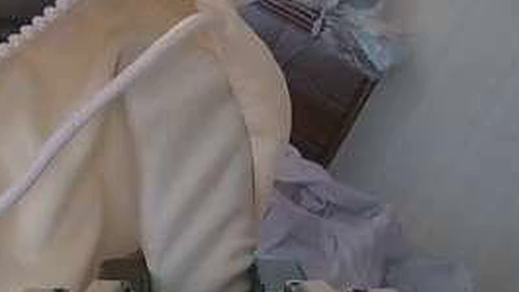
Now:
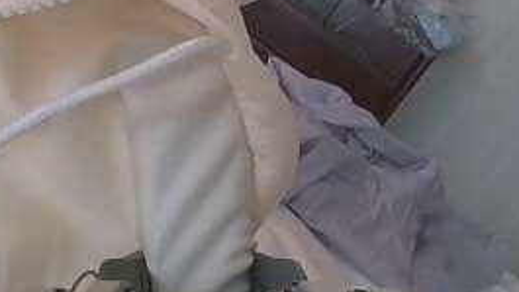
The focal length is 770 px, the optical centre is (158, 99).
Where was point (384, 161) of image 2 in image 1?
[339, 212]
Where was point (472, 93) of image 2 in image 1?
[419, 107]
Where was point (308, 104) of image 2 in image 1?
hidden
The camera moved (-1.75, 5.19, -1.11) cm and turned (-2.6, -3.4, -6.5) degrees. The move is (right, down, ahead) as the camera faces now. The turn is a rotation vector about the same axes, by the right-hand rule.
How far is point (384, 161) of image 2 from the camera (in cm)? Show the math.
Same point in image 1: (339, 212)
Lens distortion: small
Corrected for the turn = (339, 212) rotated by (2.6, 3.4, 6.5) degrees = (374, 201)
Disparity in y = 201 - 161 = 40 px
Pixels from centre = 201 - 99 = 102 px
Depth = (focal length · move down - pixels from centre · move ahead) / disparity = (770 · 5.19 - 102 · (-1.11)) / 40 = (3996.3 - (-113.22)) / 40 = 4109.52 / 40 = 102.7 cm
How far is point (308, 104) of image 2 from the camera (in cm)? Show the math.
Same point in image 1: hidden, so can't triangulate
Depth by eye ≈ 107.8 cm
